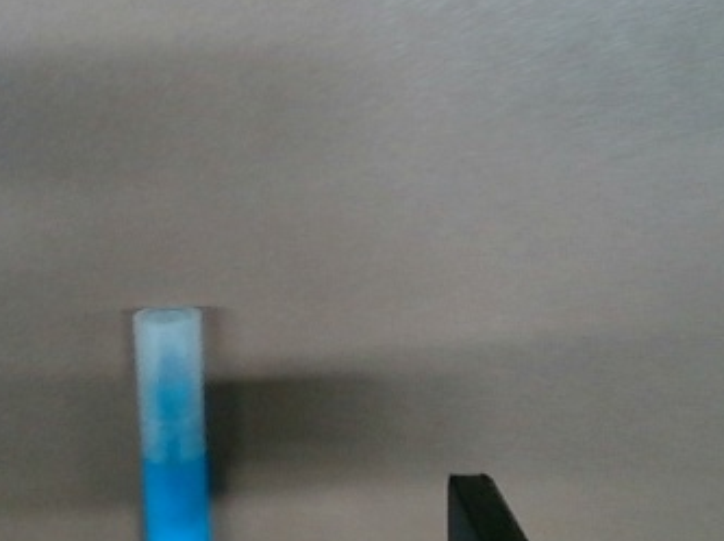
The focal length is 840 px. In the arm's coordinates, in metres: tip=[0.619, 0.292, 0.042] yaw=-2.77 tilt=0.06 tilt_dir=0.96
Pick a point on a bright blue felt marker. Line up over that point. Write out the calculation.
Bright blue felt marker: at (168, 333)
Going straight down, the gripper lands at: (221, 400)
Gap right in the picture ≈ -0.012 m
Gap up in the picture ≈ 0.020 m
Picture right, in the arm's axes = (cos(yaw), sin(yaw)) = (cos(-2.77), sin(-2.77)) = (-0.932, -0.363)
Picture up, in the arm's axes = (-sin(yaw), cos(yaw)) = (0.363, -0.932)
Move = gap right * picture right + gap up * picture up = -0.012 * (-0.932, -0.363) + 0.020 * (0.363, -0.932) = (0.018, -0.014) m
Target = tip + move = (0.619, 0.292) + (0.018, -0.014) = (0.637, 0.278) m
Distance to move = sqrt(0.018^2 + (-0.014)^2) = 0.023 m
Already lined up (within 0.02 m)? 0.023 >= 0.02, so no
